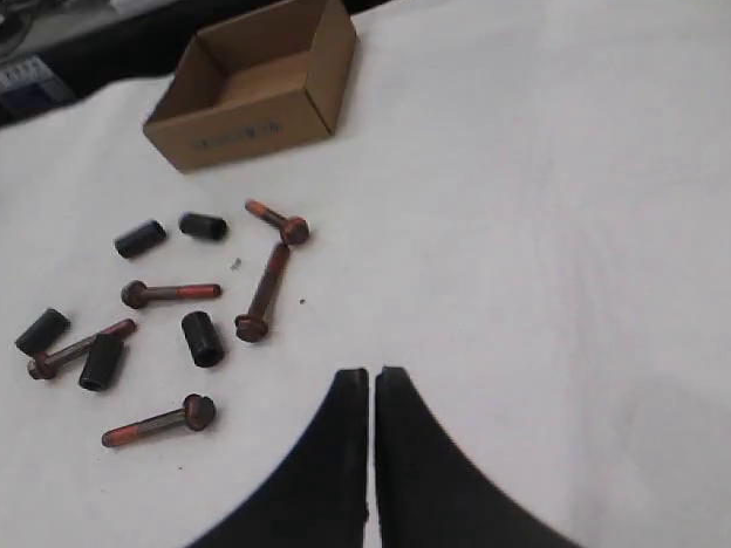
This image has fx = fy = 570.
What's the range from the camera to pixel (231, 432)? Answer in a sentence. It's roughly 31.9 cm from the lens.
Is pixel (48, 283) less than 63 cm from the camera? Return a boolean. true
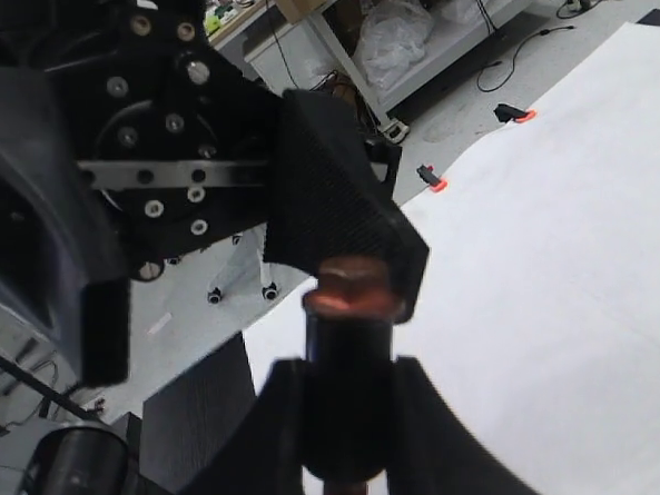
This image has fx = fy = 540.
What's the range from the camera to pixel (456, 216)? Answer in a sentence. It's roughly 57.2 cm from the lens.
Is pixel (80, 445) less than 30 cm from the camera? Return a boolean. false
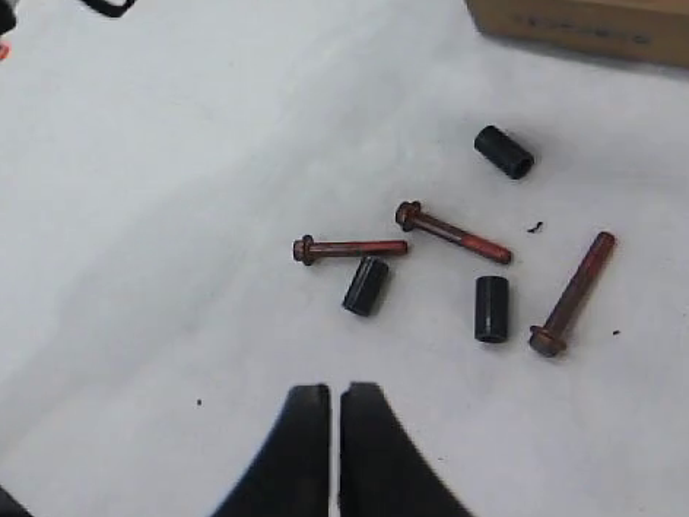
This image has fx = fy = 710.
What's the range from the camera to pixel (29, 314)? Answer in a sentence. It's roughly 55.6 cm from the lens.
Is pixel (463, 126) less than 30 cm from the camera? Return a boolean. false
